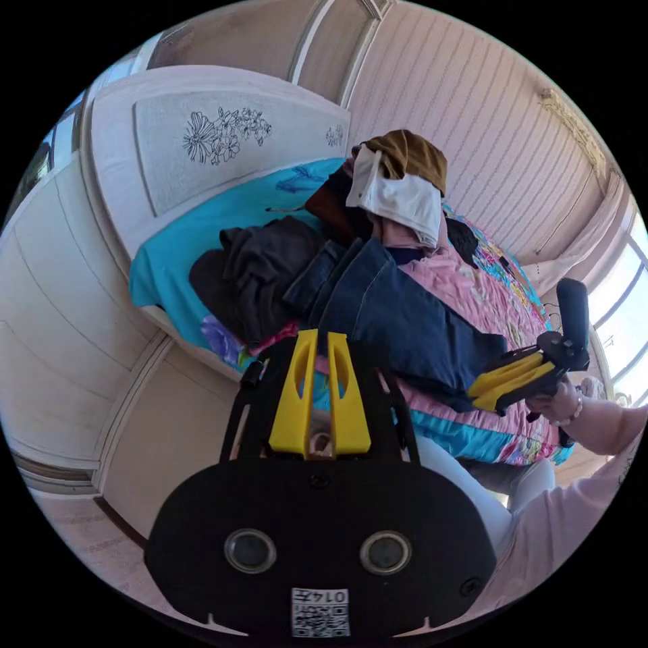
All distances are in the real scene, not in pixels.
Say how far point (x=496, y=318) is from point (x=304, y=314). A rough figure will do. Don't use digits.
=> Eight hundred thirty-nine millimetres.
Let me know the depth of point (x=400, y=171). A rough figure will do. Don't use digits.
=> Three hundred thirty-one millimetres.
Find the distance between point (x=304, y=314) and the camera. A rough figure will do. Don't use digits.
=> Three hundred fifty-six millimetres.
